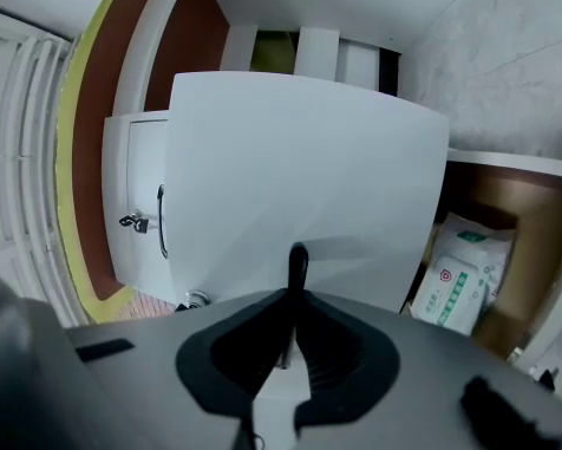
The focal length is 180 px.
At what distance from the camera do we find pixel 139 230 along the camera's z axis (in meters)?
0.235

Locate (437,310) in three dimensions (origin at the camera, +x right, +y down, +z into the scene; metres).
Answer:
(0.228, 0.134, 0.201)

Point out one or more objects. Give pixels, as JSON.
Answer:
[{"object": "white-and-green packet", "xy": [461, 278]}]

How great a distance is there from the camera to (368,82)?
0.540 meters

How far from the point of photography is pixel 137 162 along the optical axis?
232 millimetres

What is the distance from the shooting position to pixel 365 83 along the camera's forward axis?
0.544 meters

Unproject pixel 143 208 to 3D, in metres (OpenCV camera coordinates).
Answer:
(-0.224, -0.022, 0.253)

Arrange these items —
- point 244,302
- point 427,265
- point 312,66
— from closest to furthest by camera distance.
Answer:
point 244,302, point 427,265, point 312,66

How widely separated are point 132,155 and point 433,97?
743mm

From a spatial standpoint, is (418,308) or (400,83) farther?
(400,83)

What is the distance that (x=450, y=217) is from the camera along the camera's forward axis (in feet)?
0.671

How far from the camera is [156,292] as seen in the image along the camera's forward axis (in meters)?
0.303

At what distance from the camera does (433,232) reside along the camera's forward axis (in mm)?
217

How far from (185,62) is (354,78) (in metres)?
0.617

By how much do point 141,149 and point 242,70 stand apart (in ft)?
1.830

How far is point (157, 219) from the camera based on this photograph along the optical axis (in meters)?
0.255

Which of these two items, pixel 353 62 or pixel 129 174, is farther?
pixel 353 62
